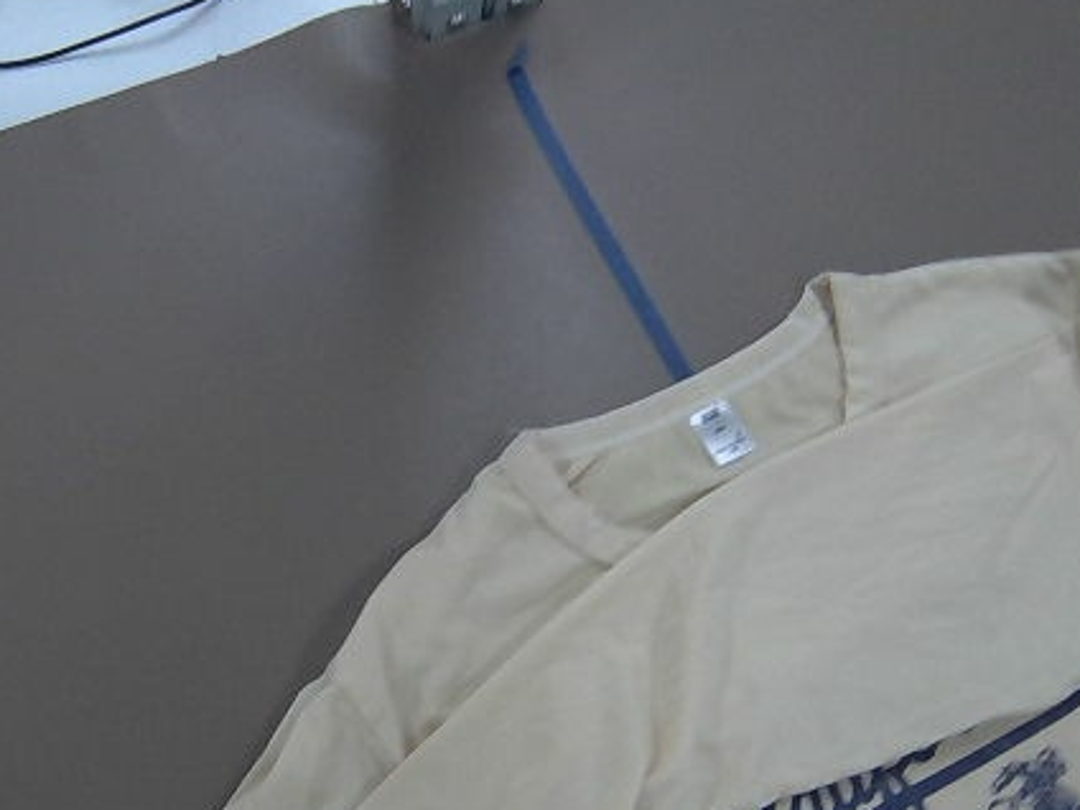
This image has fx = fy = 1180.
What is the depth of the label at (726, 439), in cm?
52.4
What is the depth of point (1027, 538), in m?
0.50
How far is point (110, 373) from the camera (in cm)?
49.9
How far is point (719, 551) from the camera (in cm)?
49.1
